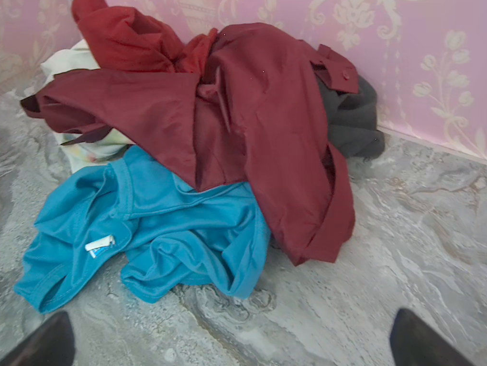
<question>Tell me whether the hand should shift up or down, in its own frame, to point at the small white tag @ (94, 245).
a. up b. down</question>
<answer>b</answer>
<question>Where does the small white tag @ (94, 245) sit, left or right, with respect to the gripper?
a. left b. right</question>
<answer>a</answer>
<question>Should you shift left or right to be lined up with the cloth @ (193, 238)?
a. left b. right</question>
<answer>a</answer>
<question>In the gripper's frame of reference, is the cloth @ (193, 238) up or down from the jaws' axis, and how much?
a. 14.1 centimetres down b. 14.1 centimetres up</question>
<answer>a</answer>
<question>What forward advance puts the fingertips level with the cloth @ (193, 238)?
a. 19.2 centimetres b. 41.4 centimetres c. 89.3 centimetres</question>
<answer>a</answer>
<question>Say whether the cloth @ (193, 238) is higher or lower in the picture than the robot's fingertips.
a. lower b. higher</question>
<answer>b</answer>
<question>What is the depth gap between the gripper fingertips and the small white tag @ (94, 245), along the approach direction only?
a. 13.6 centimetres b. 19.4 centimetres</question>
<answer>b</answer>
